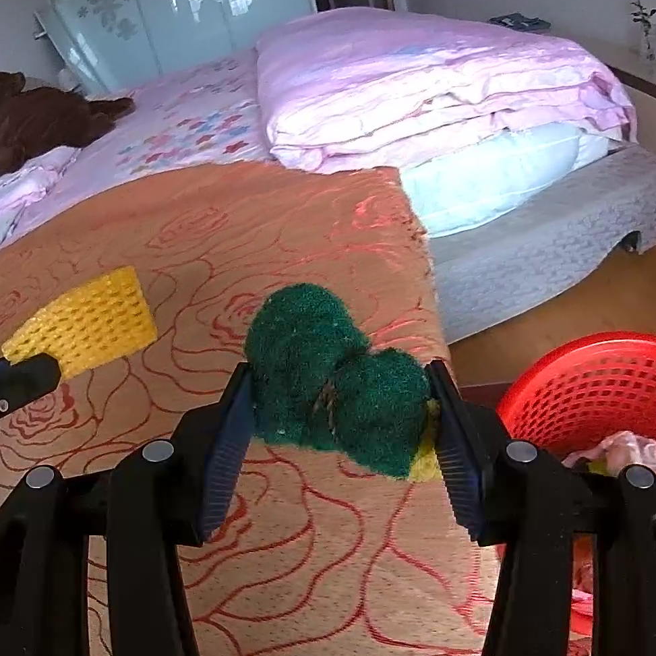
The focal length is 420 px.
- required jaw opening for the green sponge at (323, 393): 51 millimetres.
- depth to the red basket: 265 millimetres.
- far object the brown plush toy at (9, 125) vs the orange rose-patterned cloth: The brown plush toy.
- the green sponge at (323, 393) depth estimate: 105 millimetres.
